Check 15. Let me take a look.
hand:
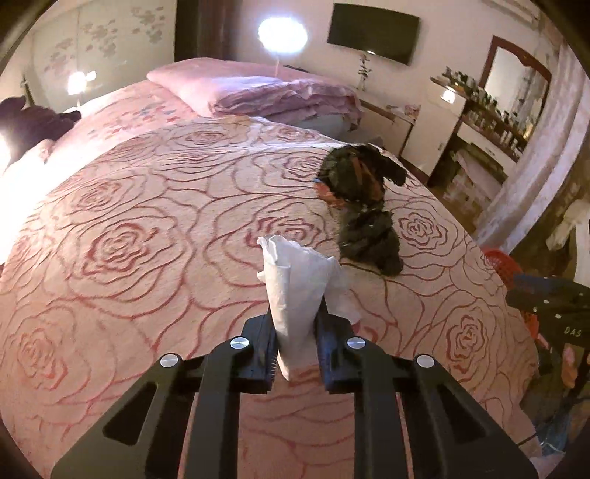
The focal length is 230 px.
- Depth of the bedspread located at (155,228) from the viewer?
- 171 mm
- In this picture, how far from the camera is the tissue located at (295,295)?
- 99 mm
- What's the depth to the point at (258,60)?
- 2442 mm
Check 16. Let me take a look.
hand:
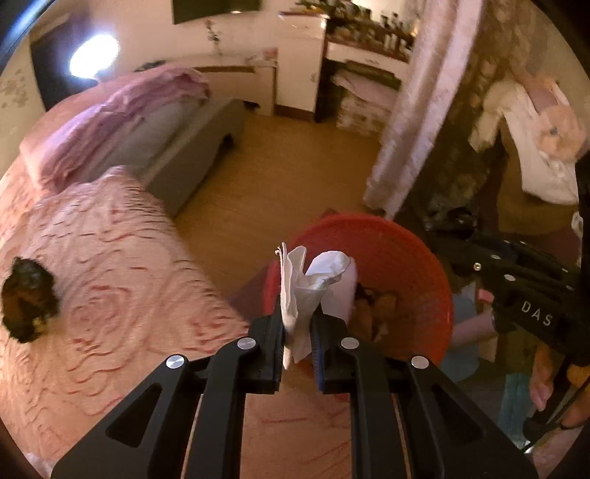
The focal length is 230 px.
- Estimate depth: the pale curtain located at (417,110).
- 515 mm
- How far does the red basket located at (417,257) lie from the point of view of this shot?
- 252 mm
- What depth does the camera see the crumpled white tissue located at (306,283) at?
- 102 mm
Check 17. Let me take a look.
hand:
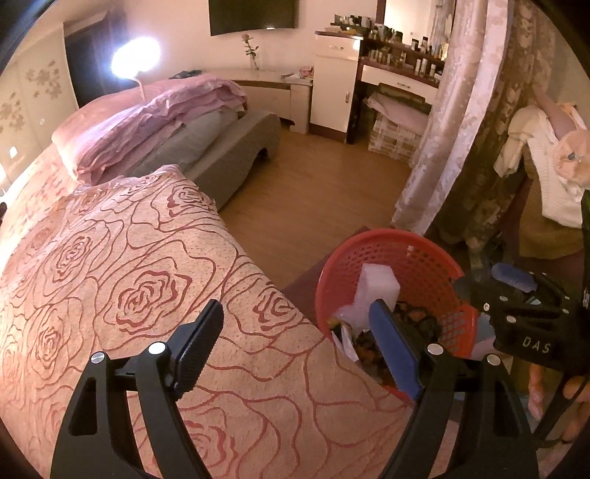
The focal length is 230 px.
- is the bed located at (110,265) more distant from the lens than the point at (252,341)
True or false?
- True
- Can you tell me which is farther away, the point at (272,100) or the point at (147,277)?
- The point at (272,100)
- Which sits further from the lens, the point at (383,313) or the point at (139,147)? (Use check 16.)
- The point at (139,147)
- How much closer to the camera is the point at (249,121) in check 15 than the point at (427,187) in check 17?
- 333 mm
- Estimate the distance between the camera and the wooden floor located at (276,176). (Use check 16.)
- 1082 mm
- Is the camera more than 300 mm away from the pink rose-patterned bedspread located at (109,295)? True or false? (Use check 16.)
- False
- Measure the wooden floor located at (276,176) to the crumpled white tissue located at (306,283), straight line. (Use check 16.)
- 1046 mm
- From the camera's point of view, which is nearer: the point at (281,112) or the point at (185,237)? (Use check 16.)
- The point at (185,237)
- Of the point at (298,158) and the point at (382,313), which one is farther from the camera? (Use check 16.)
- The point at (298,158)
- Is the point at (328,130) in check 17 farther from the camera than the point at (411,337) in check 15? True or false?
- True
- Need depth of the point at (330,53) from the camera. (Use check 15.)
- 1736 mm
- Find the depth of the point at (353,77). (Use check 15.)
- 1759 mm
